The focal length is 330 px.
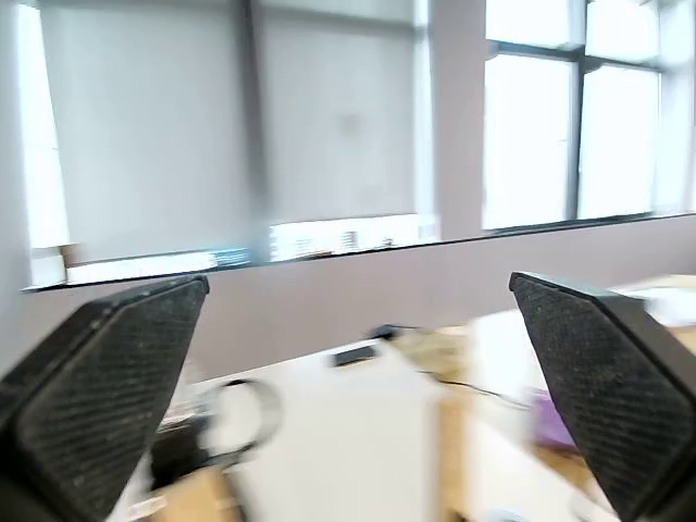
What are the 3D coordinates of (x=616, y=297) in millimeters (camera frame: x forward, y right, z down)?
(67, 53, 6)

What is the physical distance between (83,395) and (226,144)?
1985mm

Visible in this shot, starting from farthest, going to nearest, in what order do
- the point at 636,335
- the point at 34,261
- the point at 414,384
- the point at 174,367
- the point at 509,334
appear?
the point at 34,261
the point at 509,334
the point at 414,384
the point at 174,367
the point at 636,335

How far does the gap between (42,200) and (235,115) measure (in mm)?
981

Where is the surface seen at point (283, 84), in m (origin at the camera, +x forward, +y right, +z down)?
(1.879, -0.417, -1.052)

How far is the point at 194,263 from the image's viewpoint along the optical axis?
179.2 centimetres

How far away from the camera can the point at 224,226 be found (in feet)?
6.038

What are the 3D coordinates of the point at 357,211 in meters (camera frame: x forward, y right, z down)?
(2.153, 0.004, -0.382)

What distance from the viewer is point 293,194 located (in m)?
1.974

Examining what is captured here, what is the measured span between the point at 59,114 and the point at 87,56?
0.995 ft

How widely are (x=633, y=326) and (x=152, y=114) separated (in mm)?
2052

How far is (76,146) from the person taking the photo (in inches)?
60.30

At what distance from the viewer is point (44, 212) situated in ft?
4.973

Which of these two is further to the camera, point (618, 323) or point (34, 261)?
point (34, 261)

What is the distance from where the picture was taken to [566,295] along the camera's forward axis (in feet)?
0.244

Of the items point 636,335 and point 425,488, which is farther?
point 425,488

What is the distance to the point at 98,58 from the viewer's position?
5.005 ft

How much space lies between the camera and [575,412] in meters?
0.071

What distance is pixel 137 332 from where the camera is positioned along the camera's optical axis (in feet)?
0.217

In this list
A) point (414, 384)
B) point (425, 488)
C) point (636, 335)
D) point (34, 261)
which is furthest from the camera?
point (34, 261)

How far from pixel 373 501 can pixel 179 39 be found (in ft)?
6.877

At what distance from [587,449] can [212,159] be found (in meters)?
1.992

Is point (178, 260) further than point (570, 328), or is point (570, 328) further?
point (178, 260)
